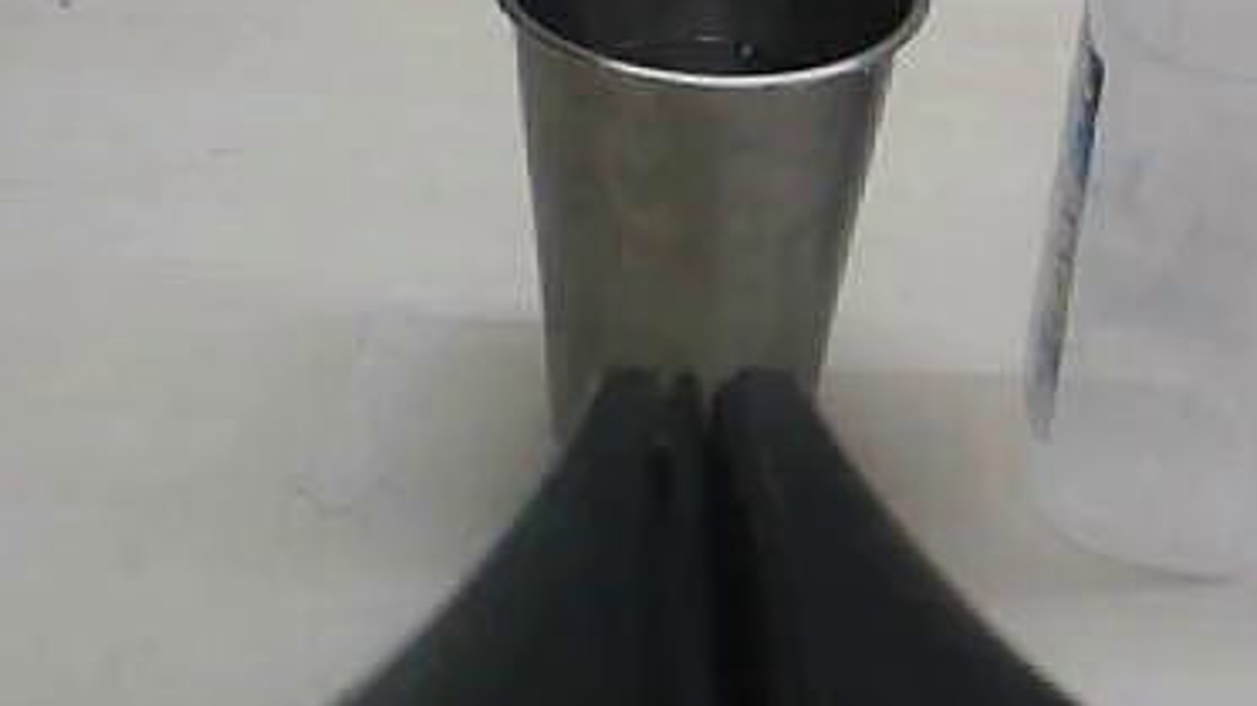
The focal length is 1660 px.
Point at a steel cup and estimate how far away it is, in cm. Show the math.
Pixel: (701, 153)
Edge pixels: (526, 167), (881, 118)
Size in pixels = sqrt((881 - 526)**2 + (167 - 118)**2) = 358 px
Actual size ~ 7.3 cm
Distance = focal length * actual size / size in pixels = 1660 * 7.3 / 358 = 33.8 cm
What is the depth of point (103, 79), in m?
0.512
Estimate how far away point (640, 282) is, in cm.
33.6
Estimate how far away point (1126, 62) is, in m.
0.308
